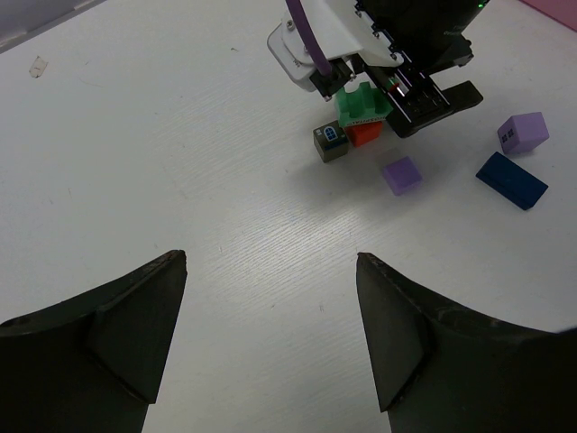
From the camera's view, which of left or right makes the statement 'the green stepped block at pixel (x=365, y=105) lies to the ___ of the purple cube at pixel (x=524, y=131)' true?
Left.
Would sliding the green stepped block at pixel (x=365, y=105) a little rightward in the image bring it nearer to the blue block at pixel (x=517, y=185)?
Yes.
